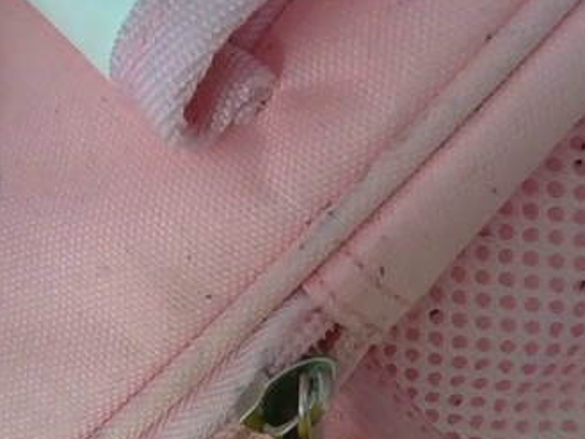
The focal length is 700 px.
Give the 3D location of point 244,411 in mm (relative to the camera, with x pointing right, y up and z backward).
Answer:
(-6, -26, -93)

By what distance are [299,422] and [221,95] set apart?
0.043 metres

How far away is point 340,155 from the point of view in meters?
0.086

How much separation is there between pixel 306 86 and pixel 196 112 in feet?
0.047

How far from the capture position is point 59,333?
9.9cm

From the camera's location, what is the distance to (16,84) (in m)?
0.107

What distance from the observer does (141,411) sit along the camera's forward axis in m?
0.094

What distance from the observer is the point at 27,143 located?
0.105 m

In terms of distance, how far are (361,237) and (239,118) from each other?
0.022 metres

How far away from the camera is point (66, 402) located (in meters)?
0.098

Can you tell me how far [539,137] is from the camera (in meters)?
0.087

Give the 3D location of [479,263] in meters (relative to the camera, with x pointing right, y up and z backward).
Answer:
(0.027, -0.006, -0.100)

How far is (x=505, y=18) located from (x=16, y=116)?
0.235 ft

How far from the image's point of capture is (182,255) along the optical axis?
92 millimetres
